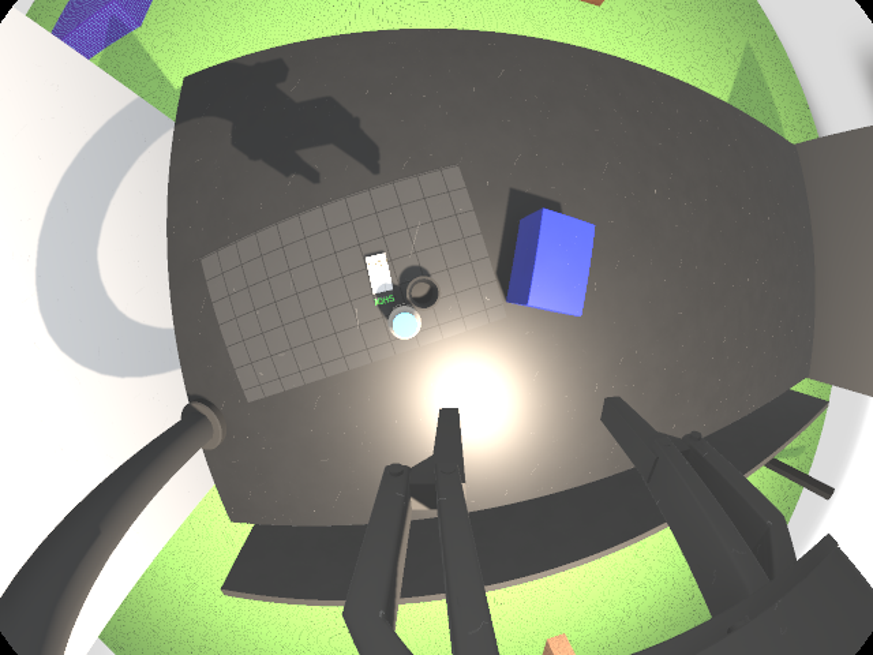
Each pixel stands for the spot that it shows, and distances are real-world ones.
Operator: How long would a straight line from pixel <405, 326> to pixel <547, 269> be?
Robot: Approx. 7.8 inches.
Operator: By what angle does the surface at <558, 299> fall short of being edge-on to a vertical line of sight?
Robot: Approx. 90°.
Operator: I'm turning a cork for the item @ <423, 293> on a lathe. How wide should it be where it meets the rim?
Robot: Approx. 1.6 inches.
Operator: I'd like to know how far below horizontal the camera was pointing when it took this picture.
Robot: Approx. 81°.
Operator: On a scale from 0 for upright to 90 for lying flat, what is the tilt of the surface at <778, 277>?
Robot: Approx. 90°.
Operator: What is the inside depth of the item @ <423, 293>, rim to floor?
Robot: Approx. 1.2 inches.
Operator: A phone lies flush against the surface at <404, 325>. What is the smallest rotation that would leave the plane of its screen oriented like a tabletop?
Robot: Approx. 0°.
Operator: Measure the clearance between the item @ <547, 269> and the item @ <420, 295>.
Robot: Approx. 4.2 inches.
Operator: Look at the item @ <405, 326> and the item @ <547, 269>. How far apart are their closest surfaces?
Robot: Approx. 5.4 inches.
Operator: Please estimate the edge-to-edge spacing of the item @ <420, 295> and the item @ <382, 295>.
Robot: Approx. 0.8 inches.
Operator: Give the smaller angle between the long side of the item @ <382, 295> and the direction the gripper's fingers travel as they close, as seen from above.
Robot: Approx. 79°.
